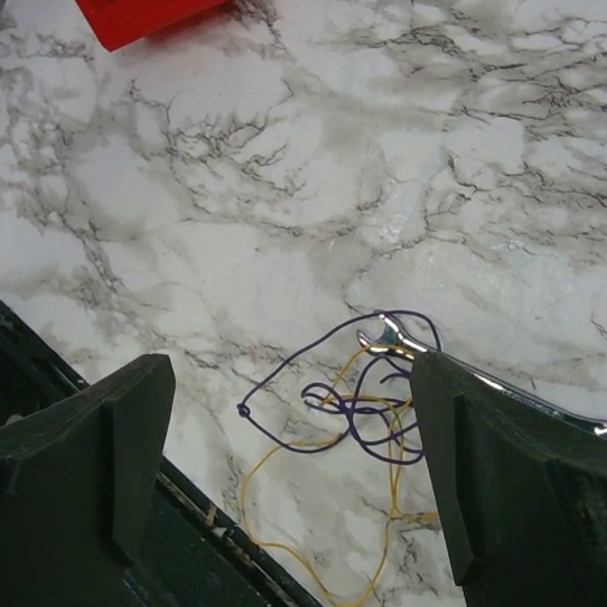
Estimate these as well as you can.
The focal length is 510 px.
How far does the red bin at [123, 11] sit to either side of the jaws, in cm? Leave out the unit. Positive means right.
-12.7
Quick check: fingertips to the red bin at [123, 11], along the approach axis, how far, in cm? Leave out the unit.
31.4
